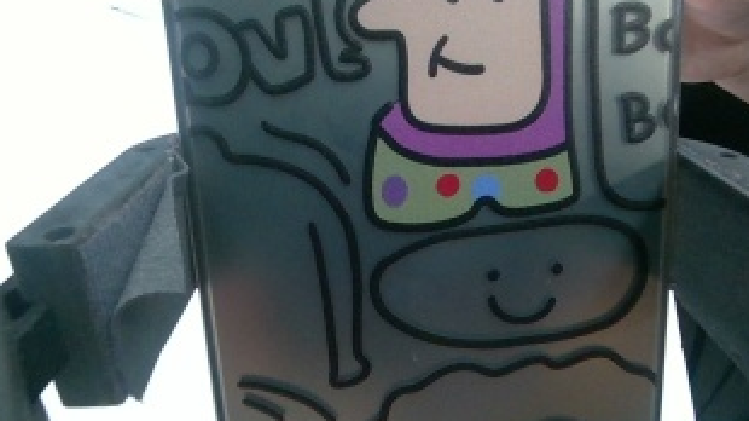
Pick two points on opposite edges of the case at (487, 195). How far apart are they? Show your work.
Real size ≈ 7.1 cm
Opposite edges: (192, 195), (665, 195)
Size in the image = 665 - 192 = 473 px
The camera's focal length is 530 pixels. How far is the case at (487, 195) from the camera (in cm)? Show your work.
Distance = focal length * real size / size in the image = 530 * 7.1 / 473 = 8.0 cm
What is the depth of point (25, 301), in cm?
6.4
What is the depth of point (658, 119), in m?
0.078
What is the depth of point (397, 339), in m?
0.078
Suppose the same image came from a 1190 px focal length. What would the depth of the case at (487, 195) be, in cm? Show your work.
Distance = focal length * real size / size in the image = 1190 * 7.1 / 473 = 17.9 cm
